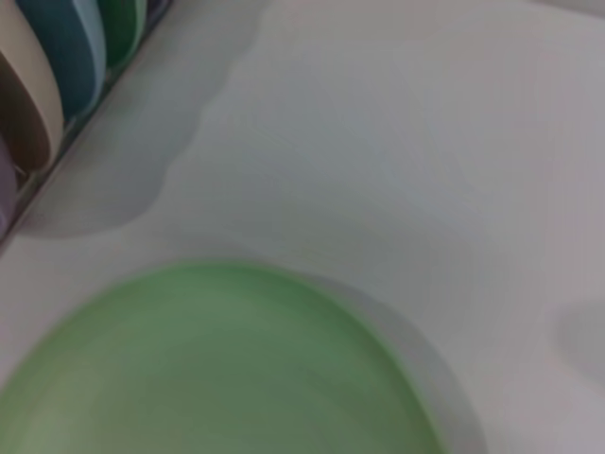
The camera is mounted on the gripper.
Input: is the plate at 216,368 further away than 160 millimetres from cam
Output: yep
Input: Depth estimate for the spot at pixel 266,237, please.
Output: approx. 308 millimetres
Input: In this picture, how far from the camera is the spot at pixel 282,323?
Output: approx. 278 millimetres
